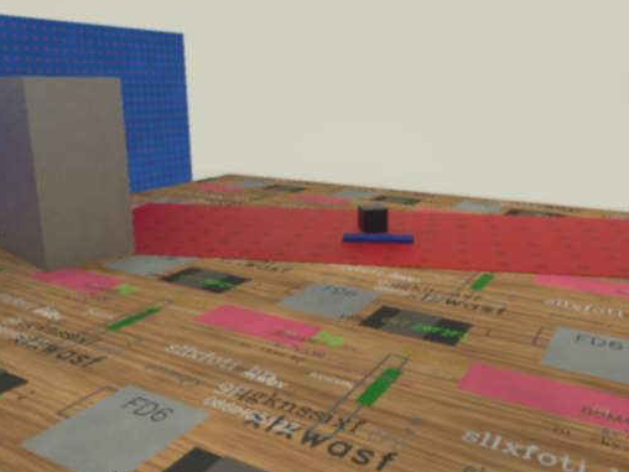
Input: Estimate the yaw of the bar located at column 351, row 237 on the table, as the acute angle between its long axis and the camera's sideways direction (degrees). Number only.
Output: 9
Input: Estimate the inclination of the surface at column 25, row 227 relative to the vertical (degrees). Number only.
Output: 0
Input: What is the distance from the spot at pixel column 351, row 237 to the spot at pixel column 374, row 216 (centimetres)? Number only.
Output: 4.4
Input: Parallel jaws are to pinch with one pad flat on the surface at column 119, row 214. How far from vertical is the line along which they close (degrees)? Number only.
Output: 90
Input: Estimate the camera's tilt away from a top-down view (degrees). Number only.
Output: 75
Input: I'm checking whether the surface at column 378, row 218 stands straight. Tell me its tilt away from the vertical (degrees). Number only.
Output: 0
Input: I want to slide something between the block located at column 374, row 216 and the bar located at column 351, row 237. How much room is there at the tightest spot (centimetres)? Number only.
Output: 1.8
